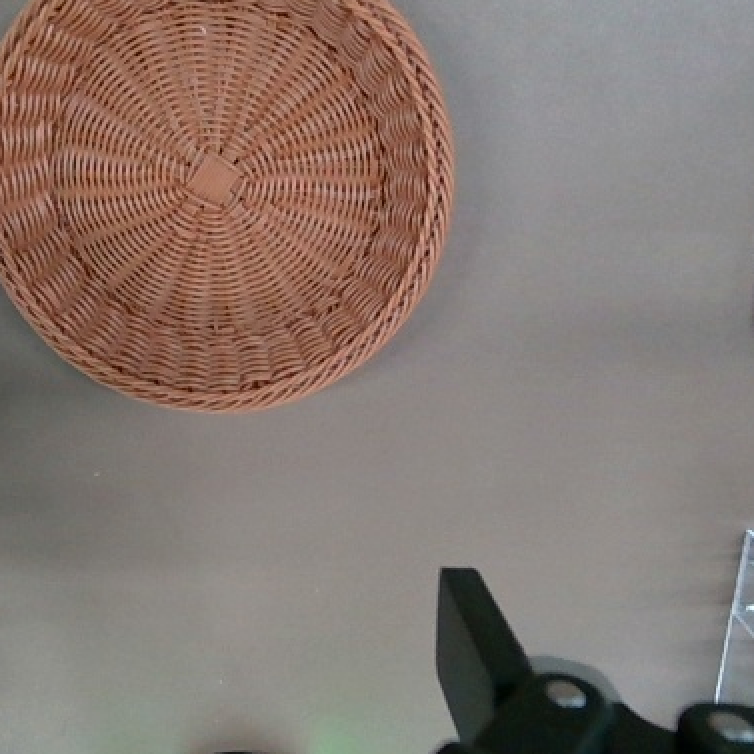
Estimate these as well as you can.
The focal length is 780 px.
### How much more must the gripper move forward for its fingers to be level with the basket at (211, 163)? Round it.
14 inches

### In the tool frame, what's the up-or-down component of the offset to the basket at (211, 163) from the tool axis? Round it.
up: 4 inches

### left or right of the gripper, the basket at (211, 163)?
left

